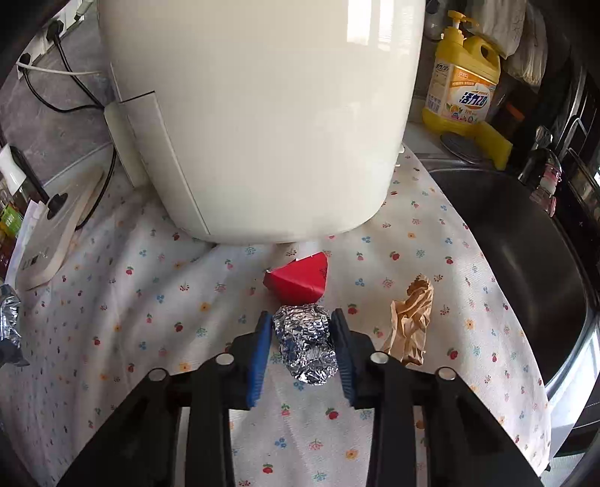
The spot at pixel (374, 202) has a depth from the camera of 172 mm.
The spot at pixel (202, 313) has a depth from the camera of 152 mm.
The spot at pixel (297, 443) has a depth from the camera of 106 mm.
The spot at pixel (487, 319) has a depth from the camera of 131 mm.
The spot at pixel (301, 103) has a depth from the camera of 88 mm.
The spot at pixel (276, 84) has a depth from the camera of 78 mm.
